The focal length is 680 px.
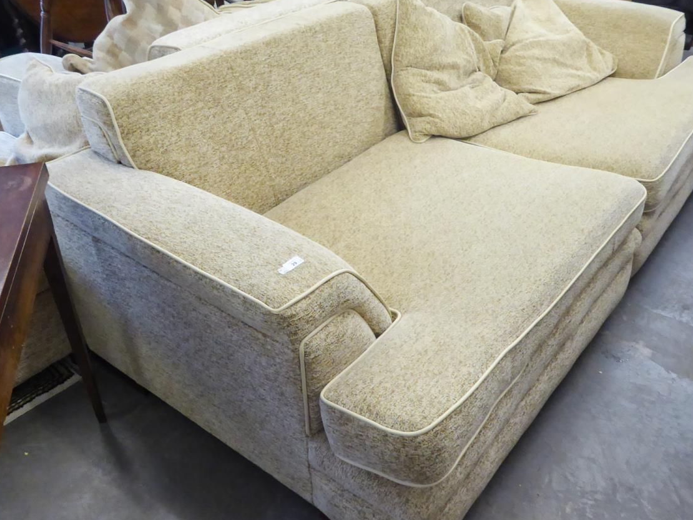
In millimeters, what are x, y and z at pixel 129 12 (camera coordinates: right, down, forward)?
(-521, -596, 1631)

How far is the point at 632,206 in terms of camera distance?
166 centimetres

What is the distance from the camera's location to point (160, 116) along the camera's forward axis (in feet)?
4.63

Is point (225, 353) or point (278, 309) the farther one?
point (225, 353)

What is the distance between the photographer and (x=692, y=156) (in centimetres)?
212

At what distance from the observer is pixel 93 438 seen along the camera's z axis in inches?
61.7

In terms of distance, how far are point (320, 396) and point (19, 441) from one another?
863 mm

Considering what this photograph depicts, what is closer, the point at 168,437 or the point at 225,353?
the point at 225,353

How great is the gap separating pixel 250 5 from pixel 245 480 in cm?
121

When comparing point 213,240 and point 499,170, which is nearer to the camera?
point 213,240

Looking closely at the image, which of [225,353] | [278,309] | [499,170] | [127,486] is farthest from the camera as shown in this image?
[499,170]

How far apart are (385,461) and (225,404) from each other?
42 cm

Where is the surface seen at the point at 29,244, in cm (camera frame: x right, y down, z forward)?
(-51, -3, 109)

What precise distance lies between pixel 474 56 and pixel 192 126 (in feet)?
3.44

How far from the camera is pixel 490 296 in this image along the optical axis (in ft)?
4.26

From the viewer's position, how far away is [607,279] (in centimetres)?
168

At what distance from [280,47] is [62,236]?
2.17ft

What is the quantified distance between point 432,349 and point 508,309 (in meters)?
0.20

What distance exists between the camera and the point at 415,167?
1.80 m

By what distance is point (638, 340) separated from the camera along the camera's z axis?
1.81m

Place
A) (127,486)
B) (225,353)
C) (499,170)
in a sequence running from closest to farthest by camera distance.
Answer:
(225,353)
(127,486)
(499,170)

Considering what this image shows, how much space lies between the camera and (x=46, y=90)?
1.53 meters

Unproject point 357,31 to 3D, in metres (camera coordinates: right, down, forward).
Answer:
(0.03, -0.62, 1.83)
